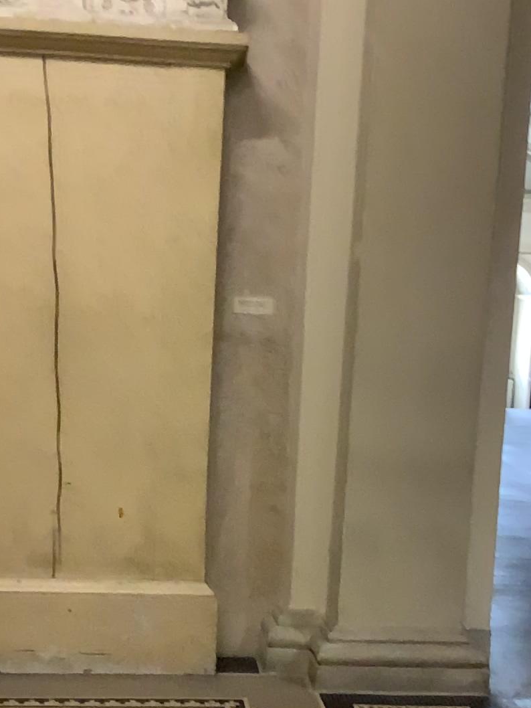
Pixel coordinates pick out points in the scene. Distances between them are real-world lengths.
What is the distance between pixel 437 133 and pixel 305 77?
0.64 metres

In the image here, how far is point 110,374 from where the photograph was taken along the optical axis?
444 centimetres

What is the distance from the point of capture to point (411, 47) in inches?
173

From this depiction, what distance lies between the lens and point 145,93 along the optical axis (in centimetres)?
441

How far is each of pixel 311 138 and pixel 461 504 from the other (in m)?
1.68

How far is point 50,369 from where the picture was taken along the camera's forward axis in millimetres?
4414

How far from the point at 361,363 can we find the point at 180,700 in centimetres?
156

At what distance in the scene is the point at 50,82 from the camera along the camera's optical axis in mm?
4349

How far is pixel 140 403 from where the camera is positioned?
4459 millimetres

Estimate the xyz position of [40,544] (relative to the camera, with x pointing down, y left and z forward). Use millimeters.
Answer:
(807, 954, 4449)

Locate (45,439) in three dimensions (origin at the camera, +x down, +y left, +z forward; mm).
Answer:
(356, 921, 4426)

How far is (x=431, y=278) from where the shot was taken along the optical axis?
4433 millimetres

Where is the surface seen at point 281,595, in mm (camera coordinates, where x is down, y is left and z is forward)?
(1082, -71, 4738)

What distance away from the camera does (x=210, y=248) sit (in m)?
4.67

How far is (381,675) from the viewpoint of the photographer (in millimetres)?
4429

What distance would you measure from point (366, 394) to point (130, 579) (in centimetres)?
127
